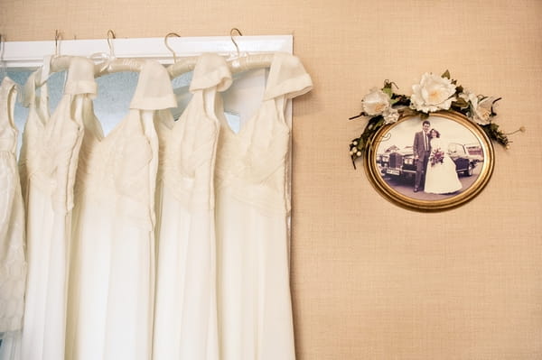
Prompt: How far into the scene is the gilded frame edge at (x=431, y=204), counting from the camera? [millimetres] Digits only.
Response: 1882

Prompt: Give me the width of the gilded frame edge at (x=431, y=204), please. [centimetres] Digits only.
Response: 30.5

